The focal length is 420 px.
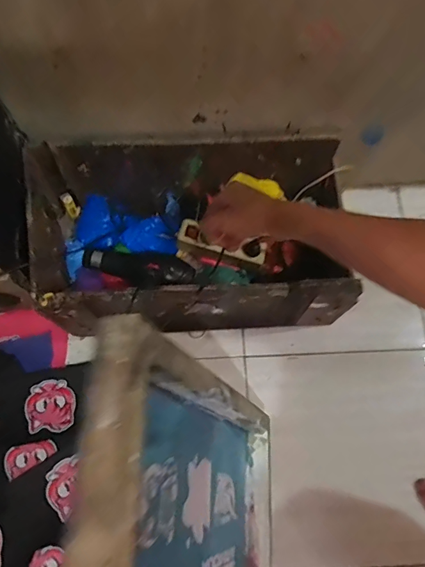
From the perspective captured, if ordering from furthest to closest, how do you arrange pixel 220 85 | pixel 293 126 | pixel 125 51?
pixel 293 126, pixel 220 85, pixel 125 51

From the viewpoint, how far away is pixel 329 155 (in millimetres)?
805

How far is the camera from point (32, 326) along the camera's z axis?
88.4cm

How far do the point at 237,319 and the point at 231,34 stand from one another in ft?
1.68

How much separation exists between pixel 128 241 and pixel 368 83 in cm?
58.9

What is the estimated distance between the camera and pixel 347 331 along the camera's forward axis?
0.87 m

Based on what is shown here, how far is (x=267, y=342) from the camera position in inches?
34.70

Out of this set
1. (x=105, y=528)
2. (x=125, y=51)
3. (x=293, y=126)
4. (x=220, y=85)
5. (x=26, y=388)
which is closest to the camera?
(x=105, y=528)

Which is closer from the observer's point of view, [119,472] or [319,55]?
[119,472]

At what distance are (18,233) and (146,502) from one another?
522 mm

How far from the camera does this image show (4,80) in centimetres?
63.8

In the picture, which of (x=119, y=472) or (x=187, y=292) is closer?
(x=119, y=472)

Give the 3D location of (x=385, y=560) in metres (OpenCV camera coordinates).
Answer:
(0.313, 0.500, 0.754)

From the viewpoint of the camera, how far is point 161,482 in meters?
0.40

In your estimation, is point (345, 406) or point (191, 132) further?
point (345, 406)

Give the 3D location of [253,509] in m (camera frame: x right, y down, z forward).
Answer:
(0.067, 0.373, 0.691)

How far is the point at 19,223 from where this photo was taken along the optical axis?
0.72 metres

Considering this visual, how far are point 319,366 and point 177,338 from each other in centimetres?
30.4

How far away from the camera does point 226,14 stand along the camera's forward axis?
1.903ft

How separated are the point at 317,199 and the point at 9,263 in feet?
2.02

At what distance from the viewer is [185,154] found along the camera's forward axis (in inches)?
32.15

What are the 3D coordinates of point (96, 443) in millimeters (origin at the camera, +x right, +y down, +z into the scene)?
(-76, 105, 274)

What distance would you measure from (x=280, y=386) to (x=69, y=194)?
60.4 centimetres
